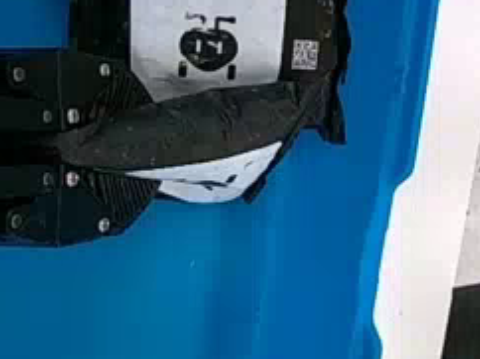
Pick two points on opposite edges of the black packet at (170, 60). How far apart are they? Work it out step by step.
True size ≈ 12.5 cm
Opposite edges: (69, 41), (338, 92)
Apparent size = √((338 - 69)² + (92 - 41)²) = 274 px
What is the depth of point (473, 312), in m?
1.852
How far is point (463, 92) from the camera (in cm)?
35.3
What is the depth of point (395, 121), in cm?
21.3
